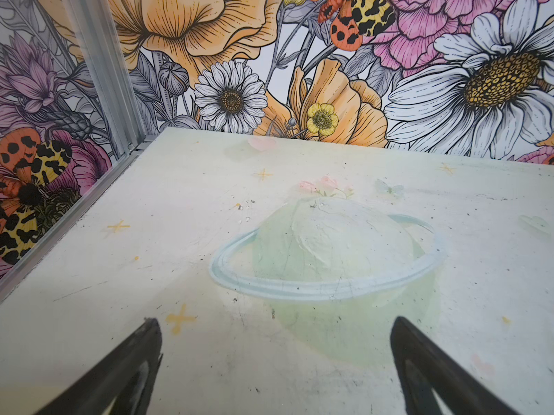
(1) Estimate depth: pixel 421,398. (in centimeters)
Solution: Somewhere near 7.7cm.
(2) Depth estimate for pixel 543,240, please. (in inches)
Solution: Its depth is about 11.8in.
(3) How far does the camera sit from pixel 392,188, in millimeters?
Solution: Roughly 357mm from the viewpoint.
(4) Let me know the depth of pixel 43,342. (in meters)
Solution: Roughly 0.181m.
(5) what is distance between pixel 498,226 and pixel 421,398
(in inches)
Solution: Around 13.6in, point to point.
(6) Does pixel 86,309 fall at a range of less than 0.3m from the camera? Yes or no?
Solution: yes
